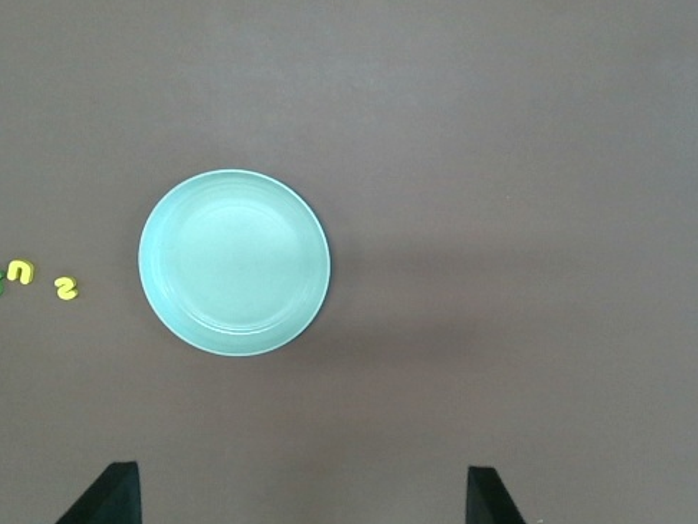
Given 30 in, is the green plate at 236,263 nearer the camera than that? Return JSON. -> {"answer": true}
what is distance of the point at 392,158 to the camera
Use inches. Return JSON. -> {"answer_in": 23.0}
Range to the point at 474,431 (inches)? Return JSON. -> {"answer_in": 25.4}
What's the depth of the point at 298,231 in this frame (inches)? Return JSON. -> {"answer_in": 23.3}
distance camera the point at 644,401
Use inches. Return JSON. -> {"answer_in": 25.2}
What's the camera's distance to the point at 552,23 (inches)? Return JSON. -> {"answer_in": 22.1}
